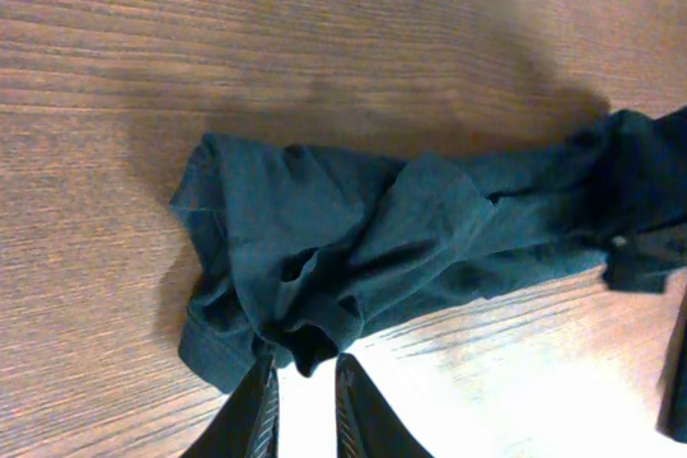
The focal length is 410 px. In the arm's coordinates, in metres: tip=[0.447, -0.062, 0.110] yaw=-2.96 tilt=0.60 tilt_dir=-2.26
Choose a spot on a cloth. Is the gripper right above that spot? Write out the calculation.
Cloth: pixel (353, 241)
Where the gripper would land: (193, 281)
Offset right in the picture ≈ 0.078 m
Offset up in the picture ≈ 0.018 m
Picture right, in the arm's axes = (cos(yaw), sin(yaw)) = (cos(-2.96), sin(-2.96)) = (-0.984, -0.181)
Picture up, in the arm's axes = (-sin(yaw), cos(yaw)) = (0.181, -0.984)
Move = offset right * picture right + offset up * picture up = 0.078 * (-0.984, -0.181) + 0.018 * (0.181, -0.984) = (-0.073, -0.032) m
Goal = tip + move = (0.447, -0.062) + (-0.073, -0.032) = (0.374, -0.094) m
Distance to move = sqrt((-0.073)^2 + (-0.032)^2) = 0.080 m
Lined up (within 0.02 m)? 0.080 >= 0.02, so no
